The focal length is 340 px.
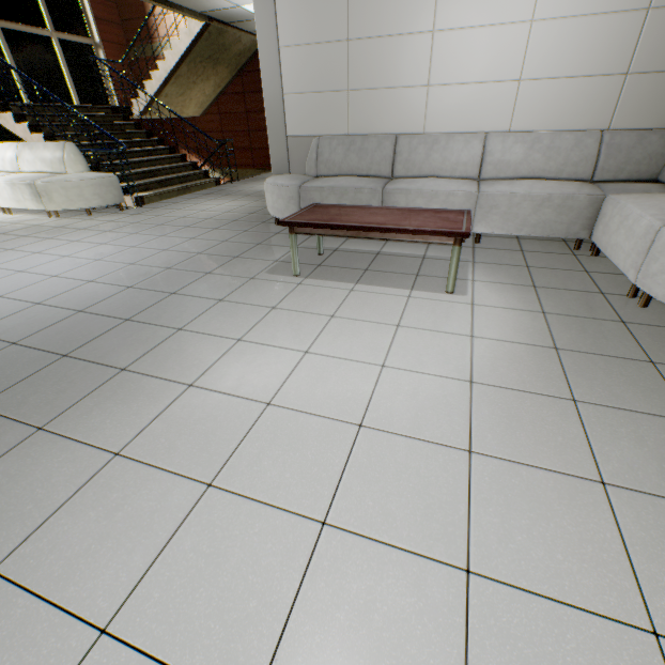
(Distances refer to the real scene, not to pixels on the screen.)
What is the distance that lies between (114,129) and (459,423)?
32.5ft

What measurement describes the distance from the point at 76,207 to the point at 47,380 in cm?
512

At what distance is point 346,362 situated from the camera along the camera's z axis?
2090 millimetres

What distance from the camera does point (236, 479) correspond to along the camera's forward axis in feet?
4.67

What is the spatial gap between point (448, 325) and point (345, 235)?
1.17m

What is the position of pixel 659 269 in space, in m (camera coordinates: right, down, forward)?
(2.26, -0.43, 2.34)

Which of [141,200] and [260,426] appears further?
[141,200]

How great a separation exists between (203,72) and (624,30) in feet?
30.8

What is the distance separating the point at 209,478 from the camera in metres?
1.43

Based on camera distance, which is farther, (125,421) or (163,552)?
(125,421)

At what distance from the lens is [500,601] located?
40.6 inches

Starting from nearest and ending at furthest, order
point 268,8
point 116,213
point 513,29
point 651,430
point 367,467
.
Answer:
point 367,467 < point 651,430 < point 513,29 < point 268,8 < point 116,213

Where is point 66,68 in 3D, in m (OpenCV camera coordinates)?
(-7.37, -7.32, 9.60)

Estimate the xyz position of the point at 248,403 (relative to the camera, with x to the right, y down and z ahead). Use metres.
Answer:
(-0.44, 0.38, 1.81)

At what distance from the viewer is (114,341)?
94.1 inches

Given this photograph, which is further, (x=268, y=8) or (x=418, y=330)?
(x=268, y=8)

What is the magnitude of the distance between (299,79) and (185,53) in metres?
5.61

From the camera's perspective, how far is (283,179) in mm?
4643

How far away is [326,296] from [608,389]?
1.97 m

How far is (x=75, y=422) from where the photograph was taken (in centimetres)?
173

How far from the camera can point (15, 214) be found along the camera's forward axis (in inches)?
246

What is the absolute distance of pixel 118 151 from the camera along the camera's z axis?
19.3 feet

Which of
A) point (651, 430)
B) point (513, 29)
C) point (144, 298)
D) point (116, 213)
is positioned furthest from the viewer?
point (116, 213)
